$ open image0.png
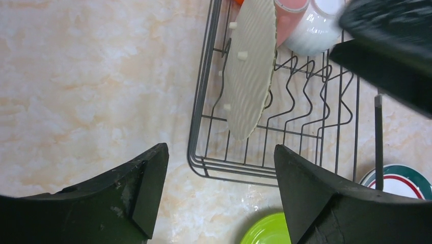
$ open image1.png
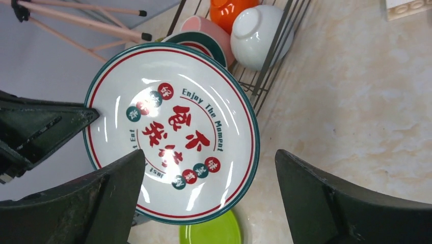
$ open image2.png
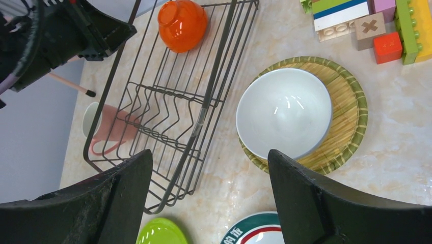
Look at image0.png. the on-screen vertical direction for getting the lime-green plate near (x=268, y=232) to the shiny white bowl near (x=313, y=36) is up
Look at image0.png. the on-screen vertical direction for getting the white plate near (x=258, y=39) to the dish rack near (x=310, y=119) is down
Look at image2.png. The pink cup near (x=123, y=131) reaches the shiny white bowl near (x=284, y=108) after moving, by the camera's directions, 30.4 centimetres right, 4.0 centimetres up and 17.5 centimetres back.
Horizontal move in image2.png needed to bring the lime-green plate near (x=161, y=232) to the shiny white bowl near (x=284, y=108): right.
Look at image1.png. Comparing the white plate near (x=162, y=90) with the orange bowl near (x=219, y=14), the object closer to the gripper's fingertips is the white plate.
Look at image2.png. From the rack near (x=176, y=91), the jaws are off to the right as seen in the photo.
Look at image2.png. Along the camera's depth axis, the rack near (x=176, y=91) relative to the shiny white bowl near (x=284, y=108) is farther.
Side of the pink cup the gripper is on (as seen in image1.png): right
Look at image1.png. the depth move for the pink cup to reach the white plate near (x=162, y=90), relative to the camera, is closer
